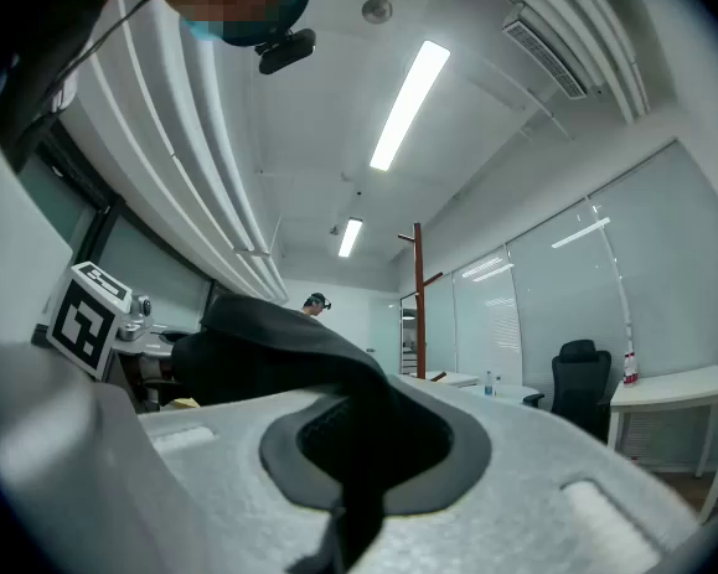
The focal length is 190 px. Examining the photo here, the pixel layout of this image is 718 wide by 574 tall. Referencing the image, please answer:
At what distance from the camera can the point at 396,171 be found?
2.35 m

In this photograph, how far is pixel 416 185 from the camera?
8.362 ft

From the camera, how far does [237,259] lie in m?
2.42

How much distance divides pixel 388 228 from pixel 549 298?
3.02 metres

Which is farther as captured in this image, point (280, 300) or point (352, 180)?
point (280, 300)

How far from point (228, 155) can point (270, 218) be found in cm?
261.1

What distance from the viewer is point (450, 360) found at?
2655mm

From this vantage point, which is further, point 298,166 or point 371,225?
point 371,225

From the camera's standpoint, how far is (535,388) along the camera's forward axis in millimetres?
1315

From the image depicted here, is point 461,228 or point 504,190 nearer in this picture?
point 504,190

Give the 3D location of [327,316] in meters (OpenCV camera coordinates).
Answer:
(-0.730, 0.697, 4.355)

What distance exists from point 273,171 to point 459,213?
3064mm

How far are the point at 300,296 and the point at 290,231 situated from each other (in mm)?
1507

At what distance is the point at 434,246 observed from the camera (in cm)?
356.1

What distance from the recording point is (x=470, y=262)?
255.4 cm

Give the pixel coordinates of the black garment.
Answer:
(274, 356)

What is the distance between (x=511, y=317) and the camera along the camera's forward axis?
1770 millimetres

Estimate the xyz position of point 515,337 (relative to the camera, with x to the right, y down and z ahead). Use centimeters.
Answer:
(175.6, 59.0, 167.6)
